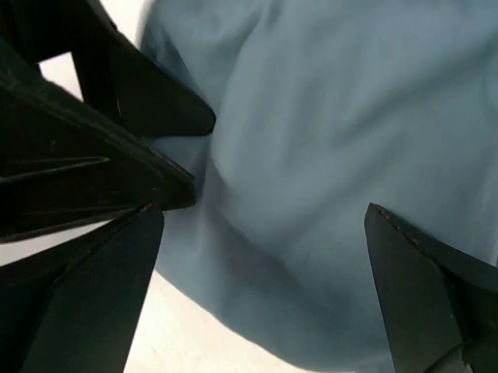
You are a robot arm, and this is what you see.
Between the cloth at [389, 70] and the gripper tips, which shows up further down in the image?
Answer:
The gripper tips
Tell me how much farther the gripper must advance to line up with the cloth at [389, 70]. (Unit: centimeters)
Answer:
6.5 centimeters
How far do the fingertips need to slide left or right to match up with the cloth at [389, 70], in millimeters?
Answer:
Right by 57 millimeters
